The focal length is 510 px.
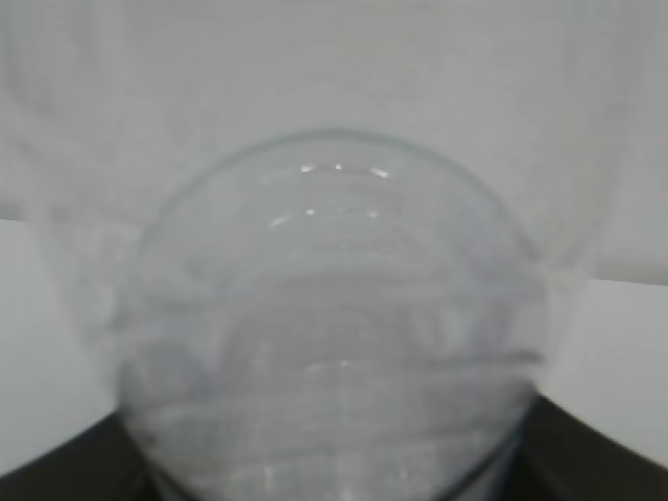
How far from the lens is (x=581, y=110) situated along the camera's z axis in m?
0.252

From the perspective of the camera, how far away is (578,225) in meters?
0.288

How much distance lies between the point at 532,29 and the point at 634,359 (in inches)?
6.29

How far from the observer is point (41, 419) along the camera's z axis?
8.81 inches

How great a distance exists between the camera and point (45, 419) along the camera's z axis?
224mm

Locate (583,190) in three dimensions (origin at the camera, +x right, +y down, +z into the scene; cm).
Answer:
(13.3, -2.2, 27.7)

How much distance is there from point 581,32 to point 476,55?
4.6 cm

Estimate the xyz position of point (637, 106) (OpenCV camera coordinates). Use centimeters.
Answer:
(14.3, -5.9, 24.6)

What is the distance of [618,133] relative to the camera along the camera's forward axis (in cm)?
25.5

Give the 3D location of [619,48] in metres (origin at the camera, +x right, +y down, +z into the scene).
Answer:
(0.128, -0.083, 0.233)

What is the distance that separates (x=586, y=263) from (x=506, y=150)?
82mm

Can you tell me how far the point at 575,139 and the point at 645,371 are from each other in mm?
115

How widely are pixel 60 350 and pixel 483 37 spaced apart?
0.836 ft

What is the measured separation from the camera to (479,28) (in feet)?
0.792

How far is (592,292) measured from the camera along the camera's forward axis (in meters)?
0.276

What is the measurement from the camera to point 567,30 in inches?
9.20

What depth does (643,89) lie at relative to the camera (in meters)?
0.241

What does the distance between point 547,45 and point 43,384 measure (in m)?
0.281
